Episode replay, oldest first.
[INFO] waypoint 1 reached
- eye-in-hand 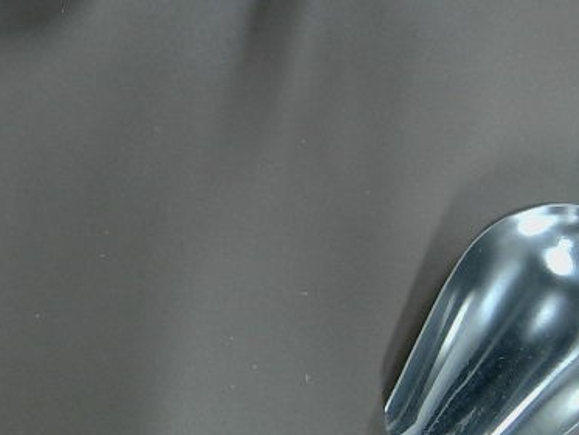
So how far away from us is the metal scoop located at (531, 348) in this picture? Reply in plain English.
35.9 centimetres, roughly.
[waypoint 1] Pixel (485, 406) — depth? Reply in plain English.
Roughly 36.1 centimetres from the viewpoint.
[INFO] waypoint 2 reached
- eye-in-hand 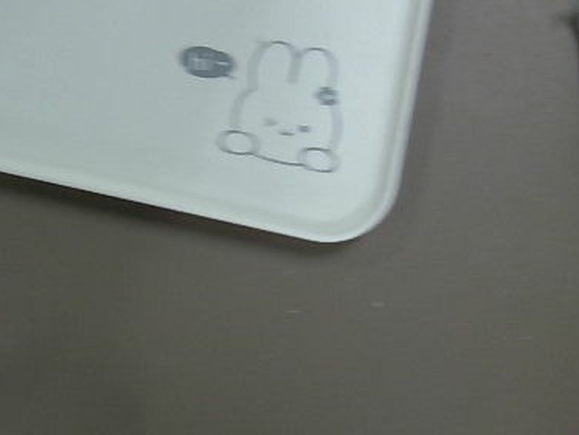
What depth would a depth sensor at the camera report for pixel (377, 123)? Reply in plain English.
It's roughly 36.9 centimetres from the lens.
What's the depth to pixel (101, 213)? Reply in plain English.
Roughly 35.5 centimetres from the viewpoint.
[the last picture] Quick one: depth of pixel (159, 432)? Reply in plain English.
34.6 centimetres.
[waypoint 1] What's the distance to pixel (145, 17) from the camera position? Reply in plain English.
Approximately 36.2 centimetres.
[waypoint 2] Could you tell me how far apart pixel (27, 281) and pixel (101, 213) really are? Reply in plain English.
Looks like 5.0 centimetres.
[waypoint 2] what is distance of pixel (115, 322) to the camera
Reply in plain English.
Around 35.0 centimetres.
